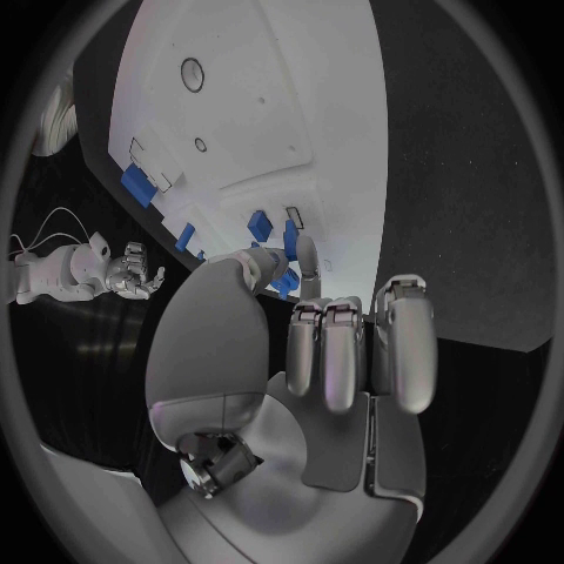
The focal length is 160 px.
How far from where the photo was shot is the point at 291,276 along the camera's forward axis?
229 millimetres

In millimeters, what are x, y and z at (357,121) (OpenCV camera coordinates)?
(44, -77, 70)

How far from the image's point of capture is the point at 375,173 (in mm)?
90

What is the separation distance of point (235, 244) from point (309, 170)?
0.157 meters

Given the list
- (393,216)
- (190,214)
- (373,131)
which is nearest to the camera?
(373,131)

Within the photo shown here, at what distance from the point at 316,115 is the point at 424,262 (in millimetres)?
154

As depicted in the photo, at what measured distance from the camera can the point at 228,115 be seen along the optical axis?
8.3 cm

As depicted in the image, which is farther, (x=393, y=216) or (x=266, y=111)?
(x=393, y=216)

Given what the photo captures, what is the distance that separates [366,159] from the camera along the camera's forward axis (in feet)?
0.282

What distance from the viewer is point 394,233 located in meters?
0.122

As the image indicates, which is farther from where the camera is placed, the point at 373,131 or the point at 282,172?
the point at 282,172

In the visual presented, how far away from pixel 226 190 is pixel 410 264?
0.689 ft

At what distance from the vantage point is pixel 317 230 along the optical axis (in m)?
0.146

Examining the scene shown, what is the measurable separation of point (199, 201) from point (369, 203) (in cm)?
19.6

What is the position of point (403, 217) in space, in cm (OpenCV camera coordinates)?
(10.1, -4.4, 10.8)

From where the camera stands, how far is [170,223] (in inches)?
9.27

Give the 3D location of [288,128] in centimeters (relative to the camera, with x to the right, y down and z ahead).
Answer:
(0.3, -7.9, 8.3)

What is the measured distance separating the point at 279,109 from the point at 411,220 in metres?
0.123

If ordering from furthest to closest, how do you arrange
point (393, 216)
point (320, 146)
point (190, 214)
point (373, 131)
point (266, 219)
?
1. point (190, 214)
2. point (266, 219)
3. point (393, 216)
4. point (320, 146)
5. point (373, 131)

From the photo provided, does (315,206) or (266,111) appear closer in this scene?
(266,111)

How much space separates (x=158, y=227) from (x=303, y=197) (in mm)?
379

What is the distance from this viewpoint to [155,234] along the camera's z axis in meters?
0.357

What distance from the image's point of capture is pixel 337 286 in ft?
0.709
